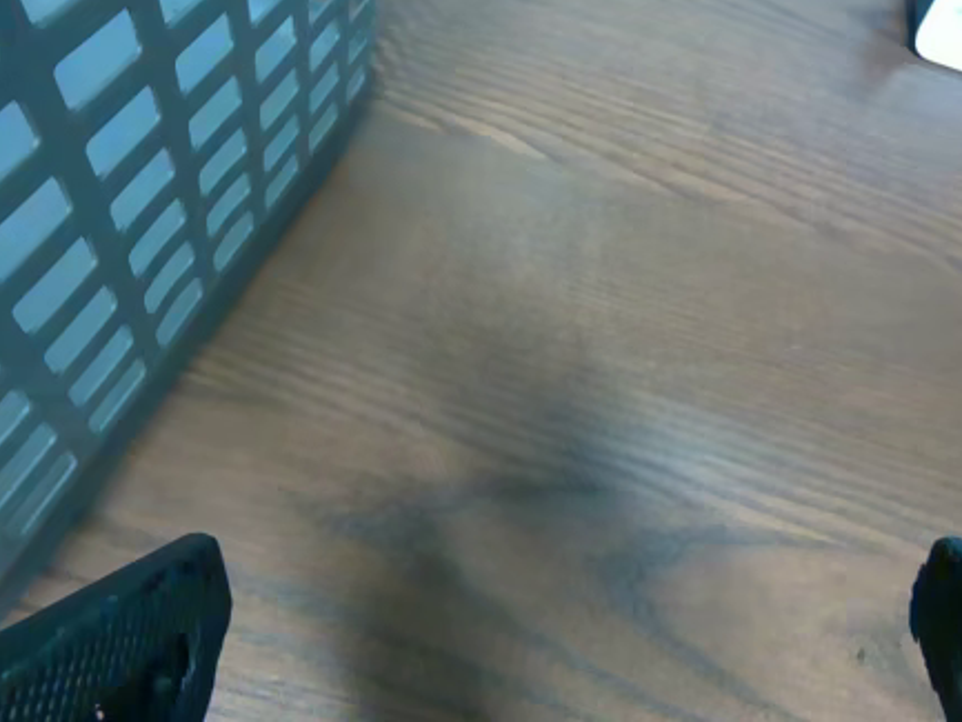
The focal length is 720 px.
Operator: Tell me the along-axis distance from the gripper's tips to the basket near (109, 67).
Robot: 4.3 inches
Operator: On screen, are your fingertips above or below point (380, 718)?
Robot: above
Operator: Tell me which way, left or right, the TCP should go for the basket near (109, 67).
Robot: left
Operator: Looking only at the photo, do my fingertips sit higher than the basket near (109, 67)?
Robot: no
